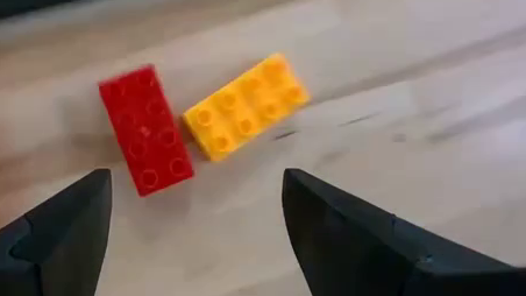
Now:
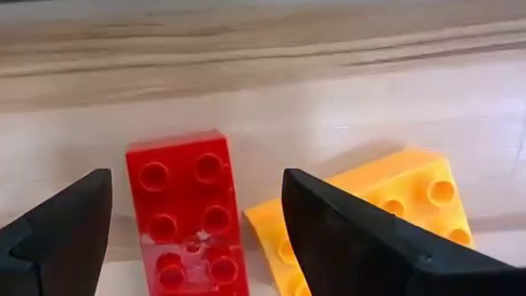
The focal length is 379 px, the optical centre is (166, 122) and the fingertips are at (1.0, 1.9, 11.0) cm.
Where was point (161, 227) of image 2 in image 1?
[125, 122]
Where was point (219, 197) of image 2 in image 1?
[157, 100]
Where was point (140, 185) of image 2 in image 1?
[108, 101]
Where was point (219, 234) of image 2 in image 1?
[161, 120]
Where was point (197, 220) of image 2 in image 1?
[146, 115]
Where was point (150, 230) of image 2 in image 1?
[119, 124]
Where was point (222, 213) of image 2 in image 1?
[161, 108]
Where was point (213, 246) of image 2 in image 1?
[158, 127]
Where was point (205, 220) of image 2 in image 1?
[151, 114]
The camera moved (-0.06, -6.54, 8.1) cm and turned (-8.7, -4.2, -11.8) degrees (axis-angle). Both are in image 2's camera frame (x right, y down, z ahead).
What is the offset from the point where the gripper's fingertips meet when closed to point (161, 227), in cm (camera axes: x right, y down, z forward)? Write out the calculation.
Match in image 1: (125, 122)
Lens distortion: small
With the camera's turn undone = (125, 122) rotated by (8.7, 4.2, 11.8) degrees = (159, 59)
Parallax in y = 59 - 227 = -168 px
Pixels from centre = 59 - 122 = -63 px
Depth = (focal length · move down - pixels from centre · move ahead) / parallax = (379 · (-6.54) - (-63) · 8.1) / (-168) = (-2478.66 - (-510.3)) / (-168) = -1968.36 / (-168) = 11.7 cm
Right of the camera = (x - centre x) · depth / focal length = (161 - 166) · 11.7 / 379 = -0.2 cm
Down from the camera = (y - centre y) · depth / focal length = (227 - 122) · 11.7 / 379 = 3.2 cm
Offset = (right, down, depth) - fingertips = (-0.2, 3.2, 11.7) - (1.0, 1.9, 11.0) = (-1.2, 1.3, 0.7) cm
Between the fingers? maybe
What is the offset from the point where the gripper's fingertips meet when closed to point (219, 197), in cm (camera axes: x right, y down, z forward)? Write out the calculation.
Match in image 1: (157, 100)
Lens distortion: small
With the camera's turn undone = (157, 100) rotated by (8.7, 4.2, 11.8) degrees = (196, 43)
Parallax in y = 43 - 197 = -154 px
Pixels from centre = 43 - 122 = -79 px
Depth = (focal length · move down - pixels from centre · move ahead) / parallax = (379 · (-6.54) - (-79) · 8.1) / (-154) = (-2478.66 - (-639.9)) / (-154) = -1838.76 / (-154) = 11.9 cm
Right of the camera = (x - centre x) · depth / focal length = (219 - 166) · 11.9 / 379 = 1.7 cm
Down from the camera = (y - centre y) · depth / focal length = (197 - 122) · 11.9 / 379 = 2.4 cm
Offset = (right, down, depth) - fingertips = (1.7, 2.4, 11.9) - (1.0, 1.9, 11.0) = (0.7, 0.5, 0.9) cm
Between the fingers? maybe
